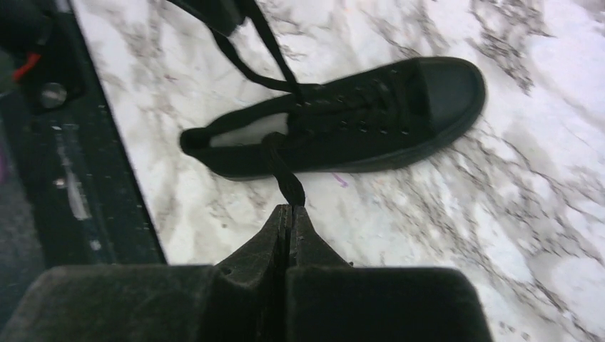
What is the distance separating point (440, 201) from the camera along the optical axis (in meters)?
0.276

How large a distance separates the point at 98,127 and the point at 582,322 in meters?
0.496

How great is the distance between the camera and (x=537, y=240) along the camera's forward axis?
26.0 centimetres

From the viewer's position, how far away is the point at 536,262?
0.258 meters

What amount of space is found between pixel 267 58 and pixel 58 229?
0.960ft

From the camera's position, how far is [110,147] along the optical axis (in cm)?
33.8

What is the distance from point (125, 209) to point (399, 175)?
0.283 meters

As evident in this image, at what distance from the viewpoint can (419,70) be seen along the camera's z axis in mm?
247

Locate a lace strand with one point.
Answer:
[275, 50]

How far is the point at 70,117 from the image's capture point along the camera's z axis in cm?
34.8

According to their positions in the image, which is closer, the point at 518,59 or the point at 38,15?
the point at 518,59

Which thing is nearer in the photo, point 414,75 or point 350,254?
point 414,75

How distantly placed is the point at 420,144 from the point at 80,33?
1.319ft

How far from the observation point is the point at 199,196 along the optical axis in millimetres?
314

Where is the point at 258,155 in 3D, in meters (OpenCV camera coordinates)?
(-0.038, -0.014, 0.258)

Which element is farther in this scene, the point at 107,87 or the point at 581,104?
the point at 107,87

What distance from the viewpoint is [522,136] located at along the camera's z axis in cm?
27.0

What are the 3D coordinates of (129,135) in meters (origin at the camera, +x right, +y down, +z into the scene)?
(-0.190, -0.040, 0.335)
